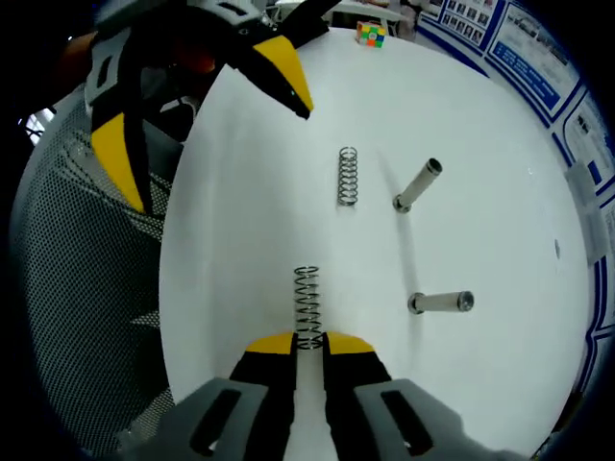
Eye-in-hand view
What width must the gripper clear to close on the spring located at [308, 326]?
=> 1.6 cm
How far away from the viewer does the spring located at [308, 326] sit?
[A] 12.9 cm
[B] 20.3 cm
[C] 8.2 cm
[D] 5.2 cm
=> [A]
